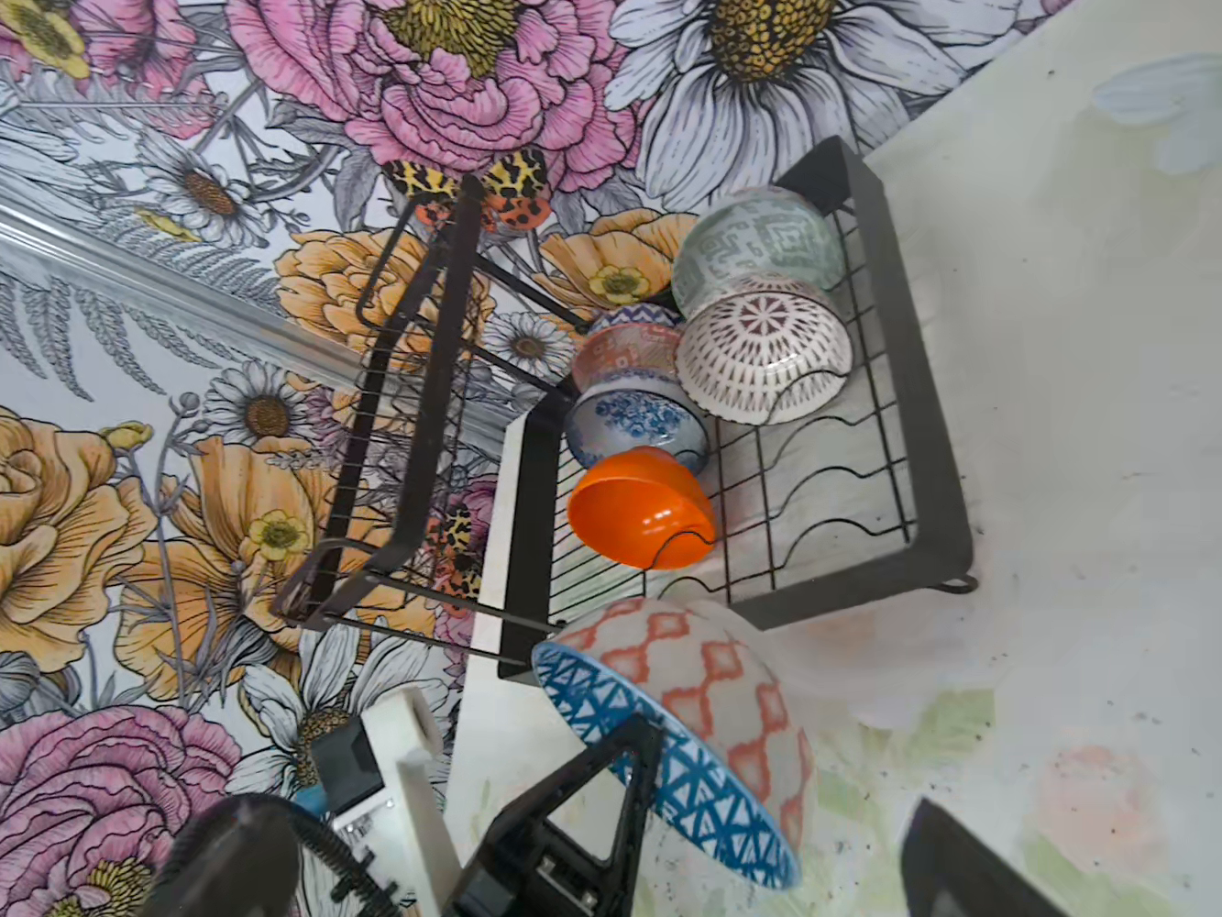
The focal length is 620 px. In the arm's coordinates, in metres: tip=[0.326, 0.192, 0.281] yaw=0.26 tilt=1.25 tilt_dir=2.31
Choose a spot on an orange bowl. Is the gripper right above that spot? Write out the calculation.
Orange bowl: pixel (640, 506)
Going straight down, the gripper lands at: (1188, 866)
Error right in the image ≈ -0.235 m
Error up in the image ≈ 0.224 m
Image right, in the arm's axes = (cos(yaw), sin(yaw)) = (cos(0.26), sin(0.26)) = (0.966, 0.257)
Image up, in the arm's axes = (-sin(yaw), cos(yaw)) = (-0.257, 0.966)
Move = error right · image right + error up · image up = -0.235 · (0.966, 0.257) + 0.224 · (-0.257, 0.966) = (-0.285, 0.156) m
New position = tip + move = (0.326, 0.192) + (-0.285, 0.156) = (0.041, 0.348) m
Distance to move = √((-0.285)² + 0.156²) = 0.325 m
Lined up (within 0.02 m)? 0.325 ≥ 0.02, so no
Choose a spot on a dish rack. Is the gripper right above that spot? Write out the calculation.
Dish rack: pixel (835, 491)
Going straight down, the gripper lands at: (1188, 866)
Error right in the image ≈ -0.099 m
Error up in the image ≈ 0.190 m
Image right, in the arm's axes = (cos(yaw), sin(yaw)) = (cos(0.26), sin(0.26)) = (0.966, 0.257)
Image up, in the arm's axes = (-sin(yaw), cos(yaw)) = (-0.257, 0.966)
Move = error right · image right + error up · image up = -0.099 · (0.966, 0.257) + 0.190 · (-0.257, 0.966) = (-0.144, 0.158) m
New position = tip + move = (0.326, 0.192) + (-0.144, 0.158) = (0.182, 0.350) m
Distance to move = √((-0.144)² + 0.158²) = 0.214 m
Lined up (within 0.02 m)? 0.214 ≥ 0.02, so no
